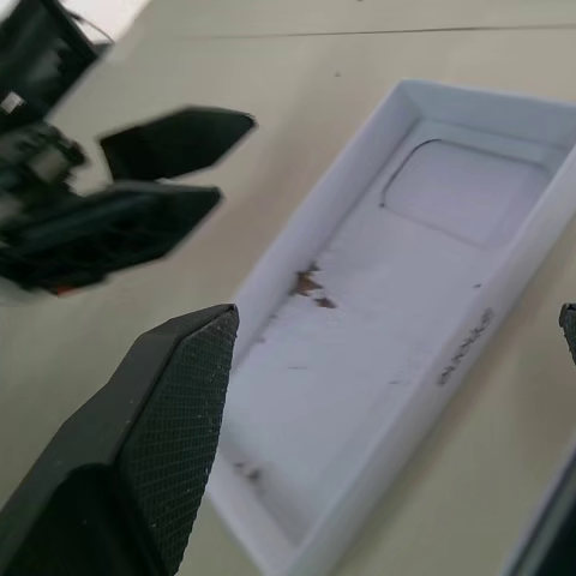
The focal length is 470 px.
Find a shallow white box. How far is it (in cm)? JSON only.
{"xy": [408, 252], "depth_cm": 20.3}
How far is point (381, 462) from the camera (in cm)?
15.7
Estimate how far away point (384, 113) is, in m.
0.231
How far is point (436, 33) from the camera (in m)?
0.264
